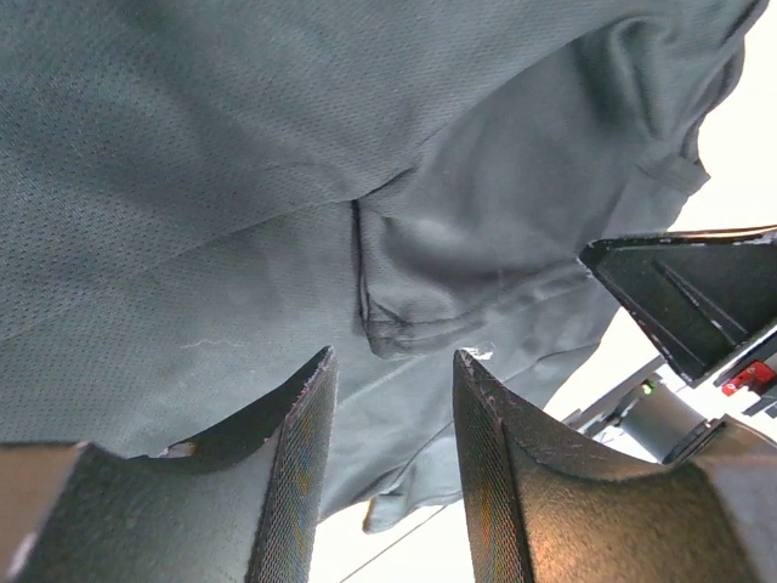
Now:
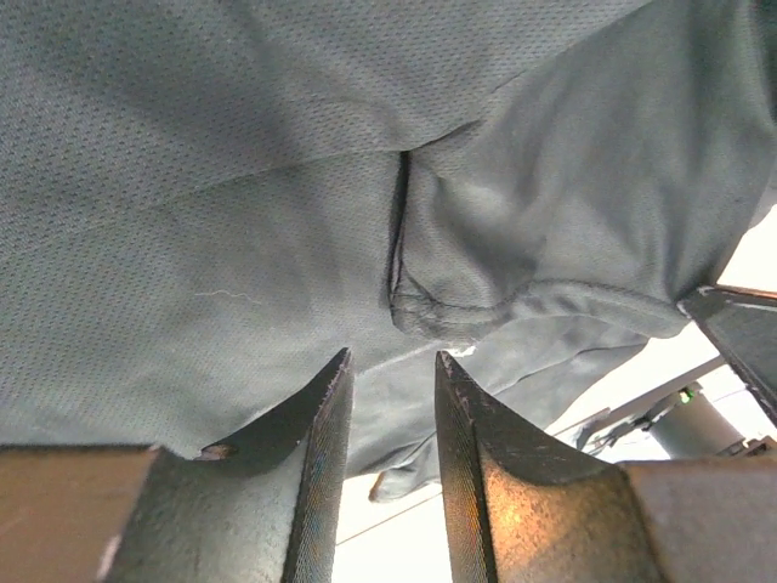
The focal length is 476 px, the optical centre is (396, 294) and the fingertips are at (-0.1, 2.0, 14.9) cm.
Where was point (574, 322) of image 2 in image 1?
[531, 330]
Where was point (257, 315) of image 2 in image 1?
[238, 360]
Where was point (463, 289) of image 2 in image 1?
[427, 306]
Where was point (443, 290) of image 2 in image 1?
[410, 311]
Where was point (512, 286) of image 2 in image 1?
[476, 296]
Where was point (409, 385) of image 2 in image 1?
[388, 409]
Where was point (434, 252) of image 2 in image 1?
[393, 279]
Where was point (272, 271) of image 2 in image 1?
[248, 318]
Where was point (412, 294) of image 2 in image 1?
[383, 320]
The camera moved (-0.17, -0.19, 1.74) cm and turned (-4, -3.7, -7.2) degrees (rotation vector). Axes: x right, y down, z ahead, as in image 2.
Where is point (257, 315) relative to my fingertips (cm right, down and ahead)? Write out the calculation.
Match in image 1: (238, 360)
Lens distortion: small, but there's too little parallax to triangulate reliably
Depth by eye: about 14.7 cm
Right of the camera = (x - centre x) * depth / focal length = (257 - 396) * 14.7 / 476 = -4.3 cm
Down from the camera = (y - centre y) * depth / focal length = (315 - 294) * 14.7 / 476 = 0.6 cm
From the fingertips = (right, down, depth) - fingertips = (-4.3, 0.6, 14.7) - (-0.1, 2.0, 14.9) = (-4.2, -1.4, -0.2) cm
Between the fingers? maybe
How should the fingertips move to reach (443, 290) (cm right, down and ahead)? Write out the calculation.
Match in image 1: (410, 311)
Lens distortion: small
With the camera's turn undone = (410, 311) rotated by (4, 3.7, 7.2) degrees = (441, 281)
Parallax in y = 281 - 290 = -9 px, too small to triangulate
Depth by eye: about 16.7 cm
Right of the camera = (x - centre x) * depth / focal length = (443 - 396) * 16.7 / 476 = 1.6 cm
Down from the camera = (y - centre y) * depth / focal length = (290 - 294) * 16.7 / 476 = -0.1 cm
From the fingertips = (right, down, depth) - fingertips = (1.6, -0.1, 16.7) - (-0.1, 2.0, 14.9) = (1.7, -2.1, 1.8) cm
Between the fingers? no
